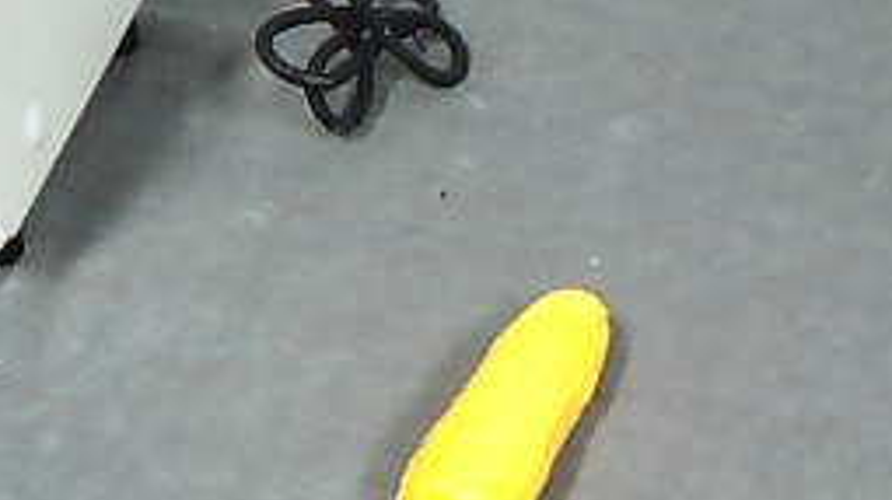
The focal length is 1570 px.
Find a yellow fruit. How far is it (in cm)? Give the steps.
Pixel: (477, 477)
Opposite edges: (458, 395), (559, 451)
Apparent size = √((559 − 458)² + (451 − 395)²) = 115 px
Actual size ≈ 4.1 cm
Depth = focal length × actual size ÷ apparent size = 1570 × 4.1 ÷ 115 = 56.0 cm
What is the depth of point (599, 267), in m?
0.657
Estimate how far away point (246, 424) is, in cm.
59.1
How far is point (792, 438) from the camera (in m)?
0.604
